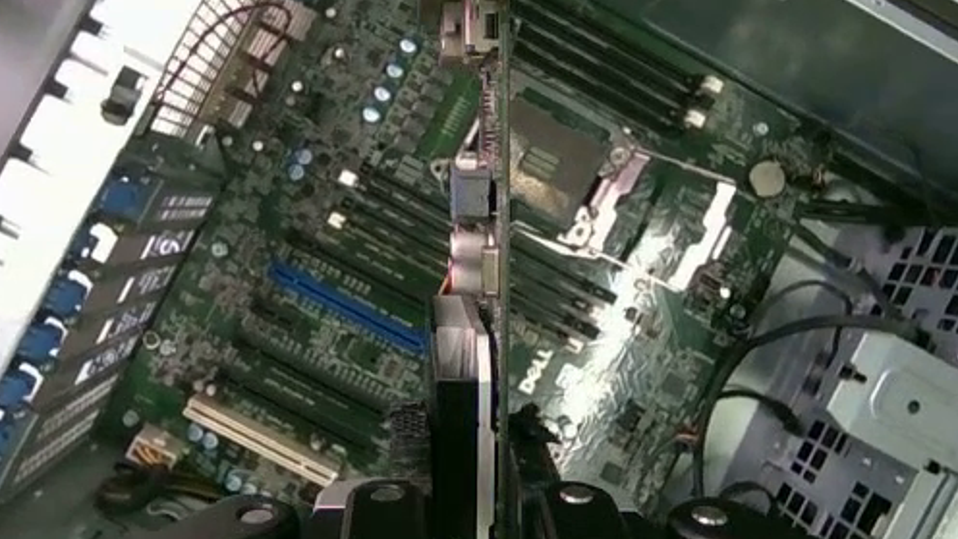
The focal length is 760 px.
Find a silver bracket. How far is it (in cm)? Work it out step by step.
Position in the image: (906, 402)
Opposite edges: (904, 463), (952, 370)
Apparent span = √((952 − 904)² + (463 − 370)²) = 105 px
Real span ≈ 4.7 cm
Depth = focal length × real span ÷ apparent span = 760 × 4.7 ÷ 105 = 34.0 cm
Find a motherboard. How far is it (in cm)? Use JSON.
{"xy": [661, 176], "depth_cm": 40.9}
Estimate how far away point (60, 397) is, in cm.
31.3
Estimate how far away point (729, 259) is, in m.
0.411
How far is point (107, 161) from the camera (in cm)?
25.1
